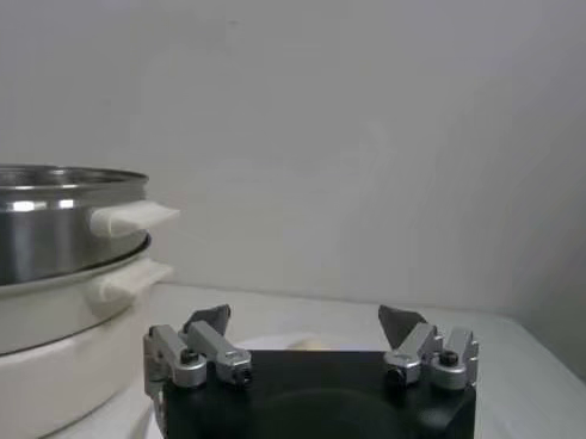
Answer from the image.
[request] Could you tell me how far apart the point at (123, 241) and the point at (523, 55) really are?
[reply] Roughly 61.6 cm.
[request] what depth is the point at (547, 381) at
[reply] Roughly 49.1 cm.
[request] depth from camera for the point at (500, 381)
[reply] Roughly 48.3 cm.
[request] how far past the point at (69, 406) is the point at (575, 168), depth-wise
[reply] Roughly 27.2 cm.
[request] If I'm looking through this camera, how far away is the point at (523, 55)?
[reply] Roughly 59.1 cm.
